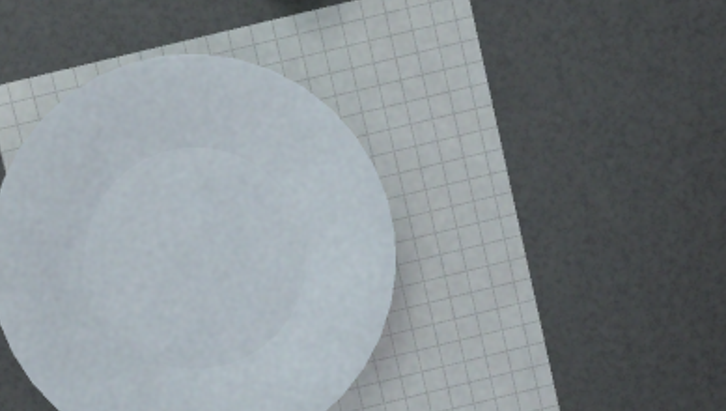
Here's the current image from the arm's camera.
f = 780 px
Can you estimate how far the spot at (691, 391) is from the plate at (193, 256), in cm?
29.3 cm
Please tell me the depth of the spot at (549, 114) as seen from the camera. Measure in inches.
18.0 in
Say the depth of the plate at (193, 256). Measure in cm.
41.8 cm
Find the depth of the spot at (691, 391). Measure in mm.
465 mm
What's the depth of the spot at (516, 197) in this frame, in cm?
45.4 cm
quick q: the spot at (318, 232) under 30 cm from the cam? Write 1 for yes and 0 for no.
0
